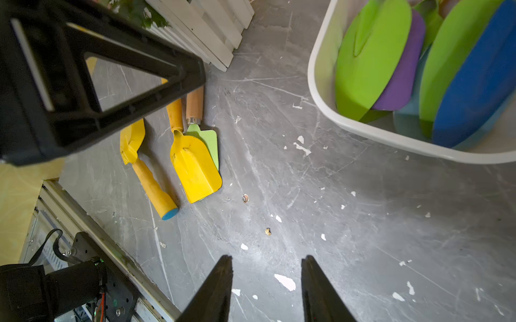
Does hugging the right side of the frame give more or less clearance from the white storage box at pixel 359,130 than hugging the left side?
less
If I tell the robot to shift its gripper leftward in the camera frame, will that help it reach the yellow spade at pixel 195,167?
yes
